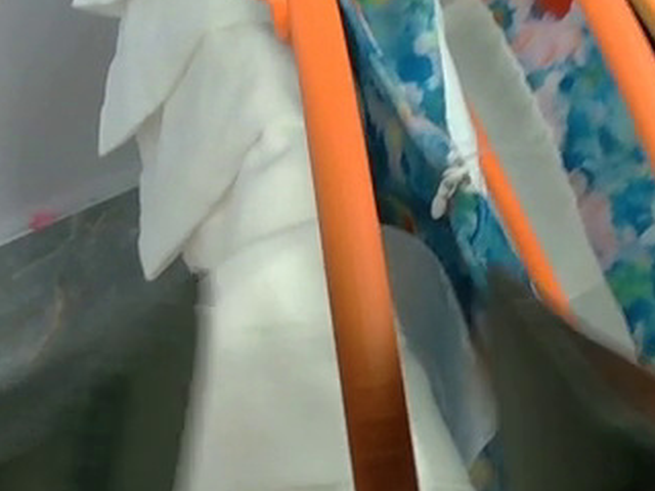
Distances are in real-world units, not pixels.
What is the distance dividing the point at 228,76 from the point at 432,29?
0.264 feet

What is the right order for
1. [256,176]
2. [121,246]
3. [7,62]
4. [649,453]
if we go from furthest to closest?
[121,246] → [7,62] → [256,176] → [649,453]

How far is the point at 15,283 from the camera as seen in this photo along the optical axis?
653 millimetres

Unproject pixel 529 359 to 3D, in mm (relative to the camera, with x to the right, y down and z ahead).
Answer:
(27, 15, 109)

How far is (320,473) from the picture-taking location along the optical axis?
0.179 meters

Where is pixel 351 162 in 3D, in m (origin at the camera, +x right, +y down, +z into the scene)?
(0.004, -0.014, 0.137)

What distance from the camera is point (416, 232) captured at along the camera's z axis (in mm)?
206

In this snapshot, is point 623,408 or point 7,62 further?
point 7,62

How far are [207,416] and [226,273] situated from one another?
0.040 m

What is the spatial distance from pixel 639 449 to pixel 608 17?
12.7 centimetres

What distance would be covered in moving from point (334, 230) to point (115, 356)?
0.146 feet

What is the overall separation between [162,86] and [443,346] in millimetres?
149

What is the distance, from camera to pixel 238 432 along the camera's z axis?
0.190 m

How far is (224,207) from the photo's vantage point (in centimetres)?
24.7

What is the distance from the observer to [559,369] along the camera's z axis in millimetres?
95

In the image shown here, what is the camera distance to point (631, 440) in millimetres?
73

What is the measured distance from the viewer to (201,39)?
10.59 inches

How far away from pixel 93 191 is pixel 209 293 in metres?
0.502

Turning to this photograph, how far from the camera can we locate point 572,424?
0.288 ft

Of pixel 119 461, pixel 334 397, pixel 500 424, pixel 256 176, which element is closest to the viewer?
pixel 119 461

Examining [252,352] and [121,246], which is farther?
[121,246]

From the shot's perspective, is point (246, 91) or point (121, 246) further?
point (121, 246)

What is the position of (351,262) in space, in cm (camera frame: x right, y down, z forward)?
(0.4, 0.3, 13.1)
